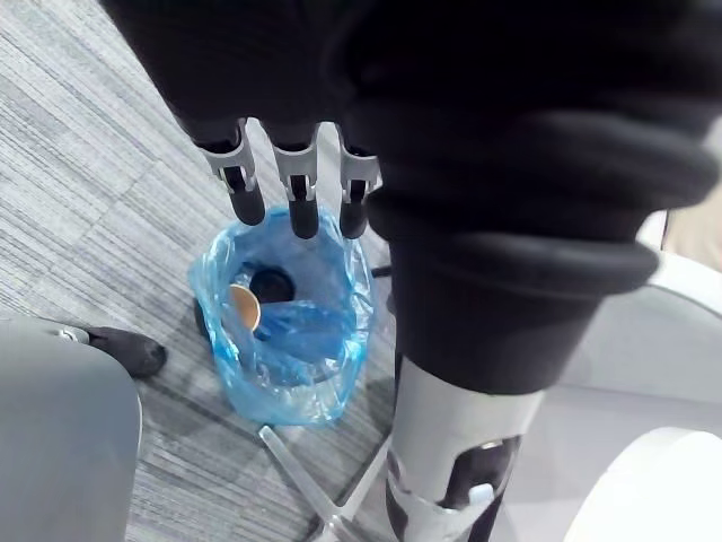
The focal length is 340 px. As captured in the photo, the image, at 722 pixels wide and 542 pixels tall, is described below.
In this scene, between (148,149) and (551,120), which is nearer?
(551,120)

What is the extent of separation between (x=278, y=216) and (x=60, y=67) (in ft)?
1.357

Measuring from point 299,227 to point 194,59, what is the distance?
125 millimetres

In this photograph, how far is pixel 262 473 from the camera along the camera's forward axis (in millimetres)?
626

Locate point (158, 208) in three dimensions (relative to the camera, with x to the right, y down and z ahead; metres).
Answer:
(-0.345, -0.121, 0.557)

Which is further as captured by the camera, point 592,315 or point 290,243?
point 290,243

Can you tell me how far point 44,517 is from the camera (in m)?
0.121

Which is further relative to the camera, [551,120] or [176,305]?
[176,305]

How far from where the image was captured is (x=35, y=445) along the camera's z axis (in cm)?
13.1

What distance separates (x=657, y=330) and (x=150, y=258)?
2.530 ft

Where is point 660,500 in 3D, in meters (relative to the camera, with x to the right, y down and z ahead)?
(0.159, 0.119, 0.184)

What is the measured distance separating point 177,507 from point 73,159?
1.841 feet

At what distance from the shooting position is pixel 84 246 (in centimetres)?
50.4

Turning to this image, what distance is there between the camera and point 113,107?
0.528 meters

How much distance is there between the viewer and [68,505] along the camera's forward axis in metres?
0.136

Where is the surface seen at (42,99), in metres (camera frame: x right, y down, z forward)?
(-0.469, -0.261, 0.481)

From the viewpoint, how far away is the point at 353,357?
45.3 cm

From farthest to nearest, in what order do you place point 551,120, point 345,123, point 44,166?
point 44,166
point 345,123
point 551,120

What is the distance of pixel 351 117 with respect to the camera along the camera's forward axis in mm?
68

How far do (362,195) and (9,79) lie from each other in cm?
63.3

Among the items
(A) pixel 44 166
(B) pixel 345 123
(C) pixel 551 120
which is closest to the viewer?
(C) pixel 551 120

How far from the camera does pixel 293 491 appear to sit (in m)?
0.655

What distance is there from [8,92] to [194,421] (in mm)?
550
